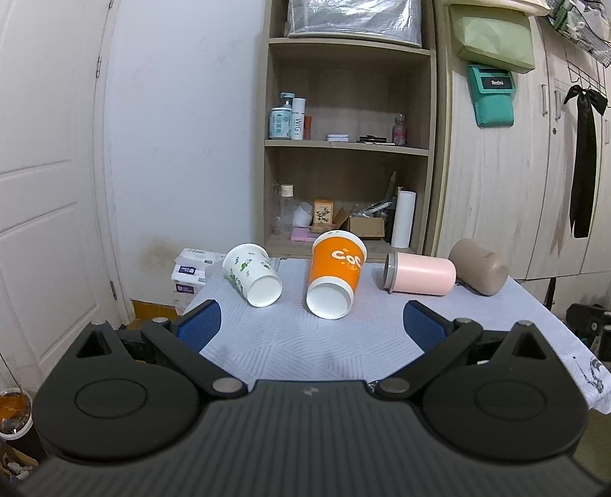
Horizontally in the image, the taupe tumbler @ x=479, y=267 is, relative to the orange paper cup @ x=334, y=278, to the right.
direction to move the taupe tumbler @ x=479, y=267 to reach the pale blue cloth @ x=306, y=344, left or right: left
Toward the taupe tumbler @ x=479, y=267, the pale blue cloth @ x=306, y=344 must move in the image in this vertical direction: up.
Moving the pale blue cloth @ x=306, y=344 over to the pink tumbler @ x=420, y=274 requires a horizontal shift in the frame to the right.
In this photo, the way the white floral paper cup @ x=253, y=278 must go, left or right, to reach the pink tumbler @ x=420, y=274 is right.
